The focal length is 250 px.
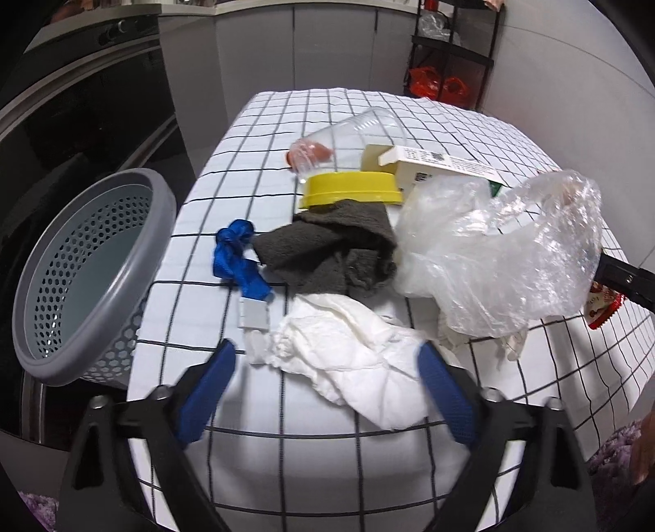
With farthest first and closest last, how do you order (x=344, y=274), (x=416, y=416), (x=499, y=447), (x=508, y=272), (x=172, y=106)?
(x=172, y=106) > (x=344, y=274) > (x=416, y=416) > (x=508, y=272) > (x=499, y=447)

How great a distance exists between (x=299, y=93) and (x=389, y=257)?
489mm

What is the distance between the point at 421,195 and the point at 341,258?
0.189 ft

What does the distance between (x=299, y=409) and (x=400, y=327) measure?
0.243 ft

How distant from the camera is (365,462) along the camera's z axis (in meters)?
0.101

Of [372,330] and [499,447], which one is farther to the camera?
[372,330]

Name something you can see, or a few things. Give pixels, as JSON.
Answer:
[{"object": "grey perforated plastic basket", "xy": [53, 287]}]

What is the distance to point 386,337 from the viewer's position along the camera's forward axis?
123 mm

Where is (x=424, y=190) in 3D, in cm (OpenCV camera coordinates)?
(5.4, -4.7, 12.9)

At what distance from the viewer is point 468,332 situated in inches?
3.81

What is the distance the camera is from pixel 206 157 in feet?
2.889

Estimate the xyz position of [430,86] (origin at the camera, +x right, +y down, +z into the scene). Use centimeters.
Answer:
(39.4, -71.8, 70.4)

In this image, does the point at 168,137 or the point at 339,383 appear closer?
the point at 339,383

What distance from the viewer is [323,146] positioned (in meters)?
0.191

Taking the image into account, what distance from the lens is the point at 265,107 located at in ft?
1.240

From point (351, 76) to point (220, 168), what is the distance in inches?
41.89

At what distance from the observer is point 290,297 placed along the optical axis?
0.523ft

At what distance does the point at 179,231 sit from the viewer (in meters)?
0.190
